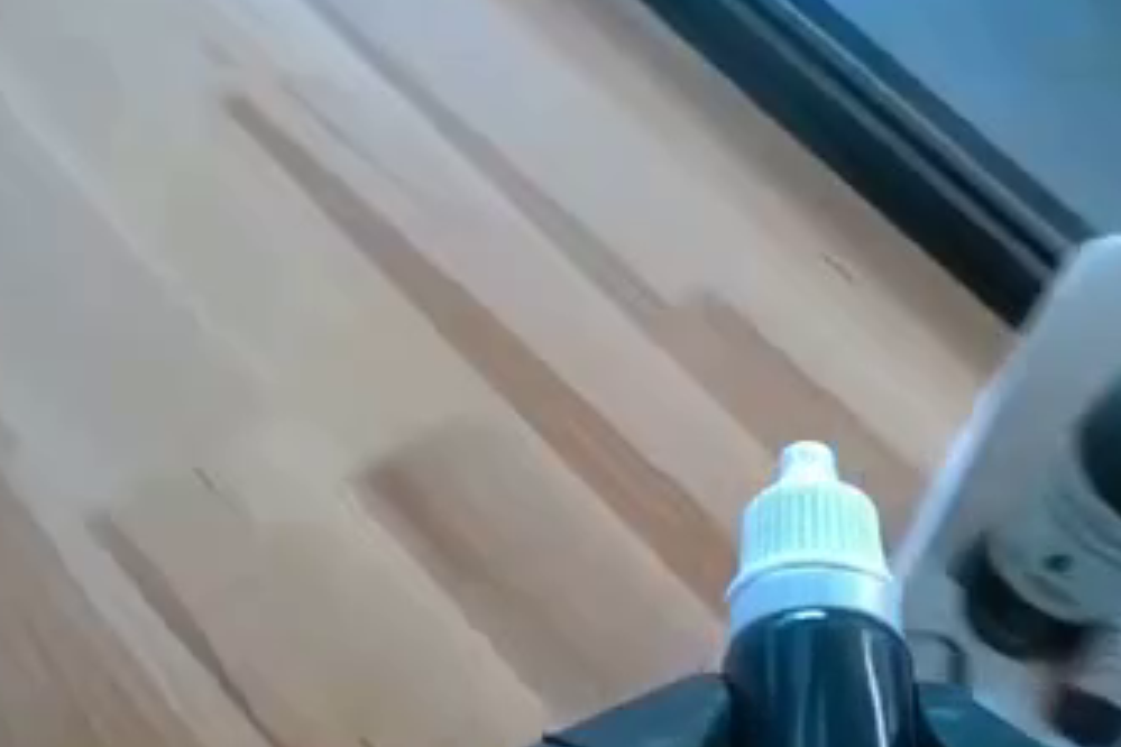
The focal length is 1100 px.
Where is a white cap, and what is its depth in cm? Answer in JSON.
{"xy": [812, 533], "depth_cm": 10.8}
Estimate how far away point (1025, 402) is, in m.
0.231
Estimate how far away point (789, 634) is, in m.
0.101
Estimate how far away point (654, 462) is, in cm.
26.5
